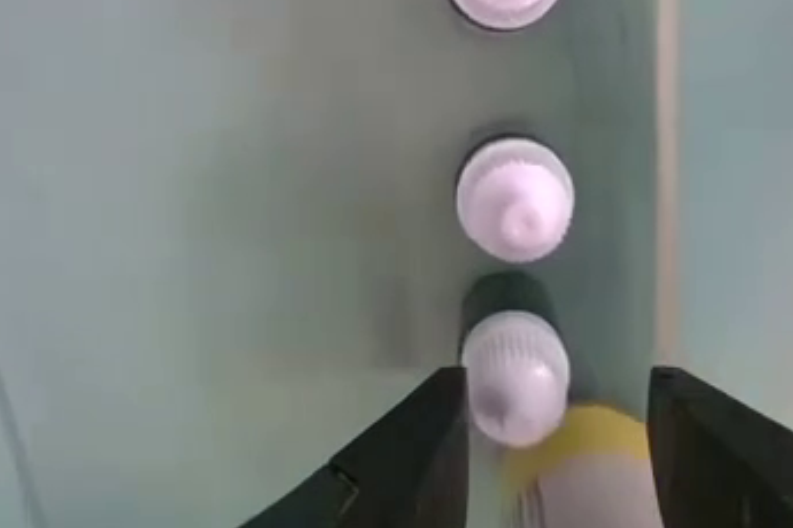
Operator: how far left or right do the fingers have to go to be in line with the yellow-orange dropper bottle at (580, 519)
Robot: 2mm right
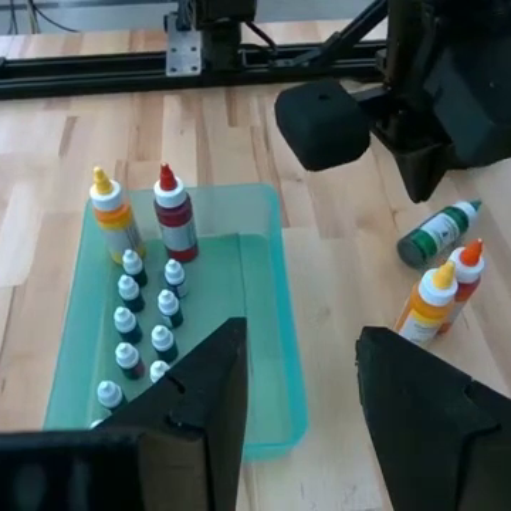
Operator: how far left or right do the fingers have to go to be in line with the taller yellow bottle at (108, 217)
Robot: 157mm left
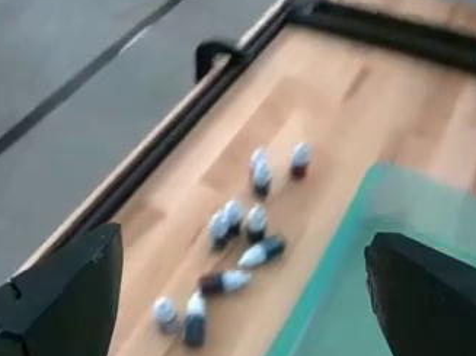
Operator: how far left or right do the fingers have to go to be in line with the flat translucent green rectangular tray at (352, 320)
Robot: 119mm right
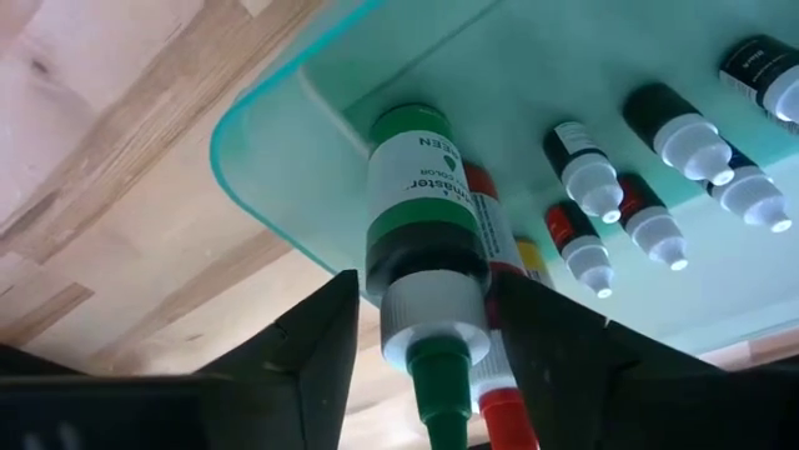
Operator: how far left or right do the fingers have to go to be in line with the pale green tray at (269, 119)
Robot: 62mm left
